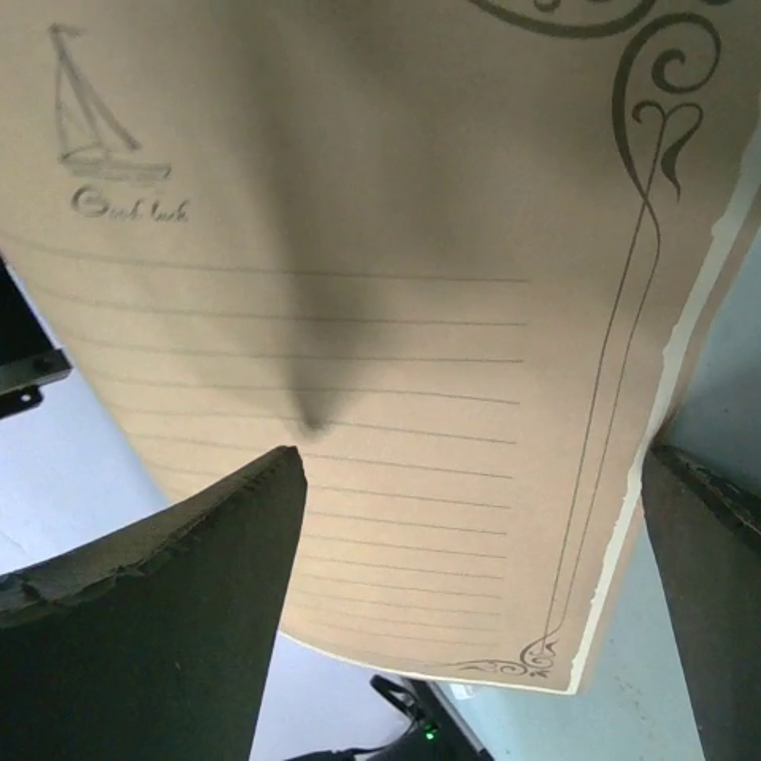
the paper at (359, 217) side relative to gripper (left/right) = left
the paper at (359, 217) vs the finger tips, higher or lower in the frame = higher
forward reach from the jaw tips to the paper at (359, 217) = 17 millimeters
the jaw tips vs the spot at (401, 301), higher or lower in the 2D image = lower
